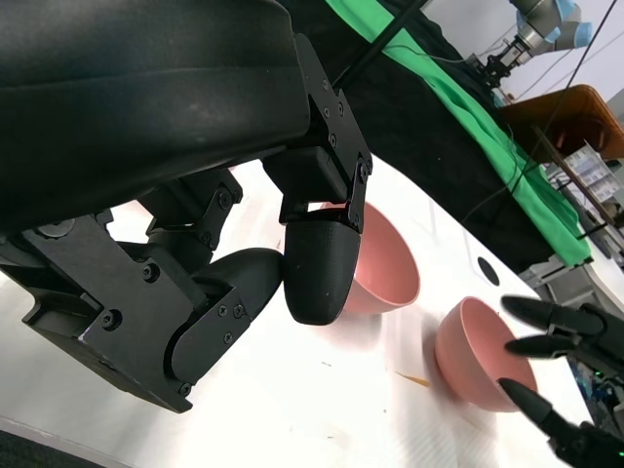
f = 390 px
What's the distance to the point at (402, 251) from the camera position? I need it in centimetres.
39.0 centimetres

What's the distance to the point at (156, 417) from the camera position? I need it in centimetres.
19.8 centimetres

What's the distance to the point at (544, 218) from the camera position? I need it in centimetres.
91.9 centimetres

